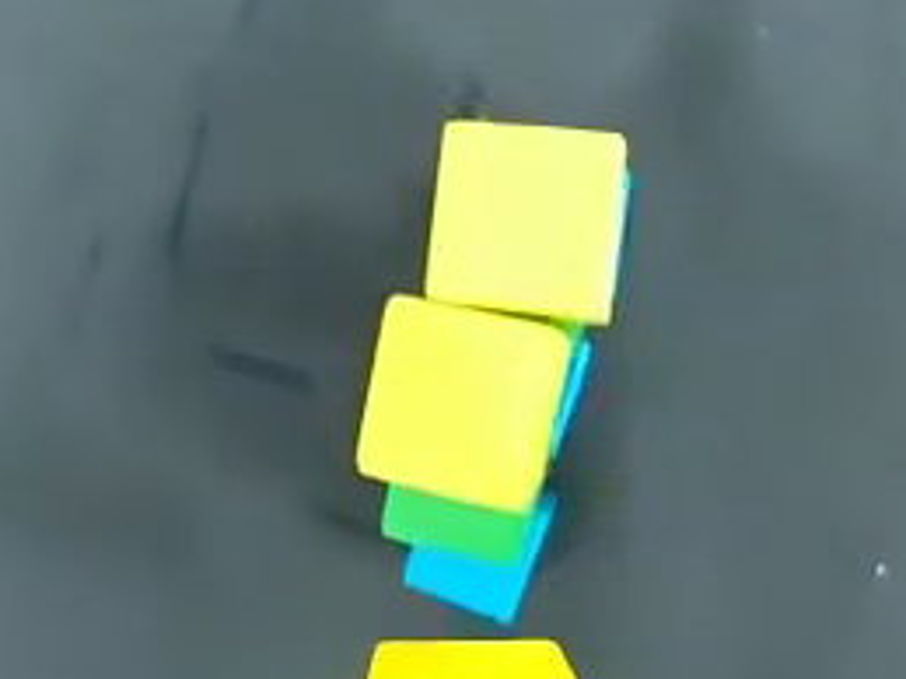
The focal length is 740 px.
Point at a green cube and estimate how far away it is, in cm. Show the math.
Pixel: (425, 519)
Edges: (382, 513), (527, 538)
Size in the image = √((527 - 382)² + (538 - 513)²) = 147 px
Real size ≈ 3.1 cm
Distance from the camera = focal length · real size / size in the image = 740 · 3.1 / 147 = 15.6 cm
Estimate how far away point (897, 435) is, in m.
0.187
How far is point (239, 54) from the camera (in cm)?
21.2
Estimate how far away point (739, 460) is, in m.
0.197
